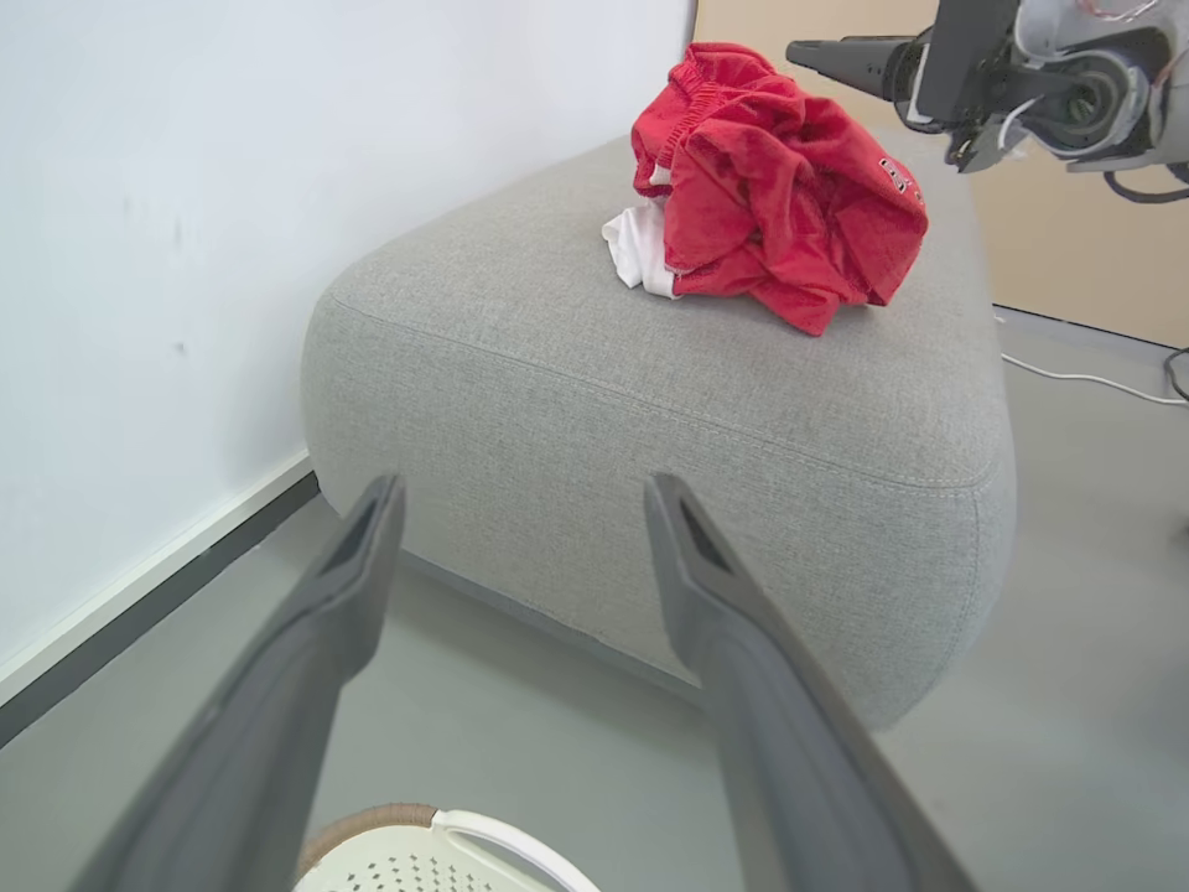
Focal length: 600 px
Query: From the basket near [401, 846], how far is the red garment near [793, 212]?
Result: 18.4 inches
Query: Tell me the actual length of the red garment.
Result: 8.3 inches
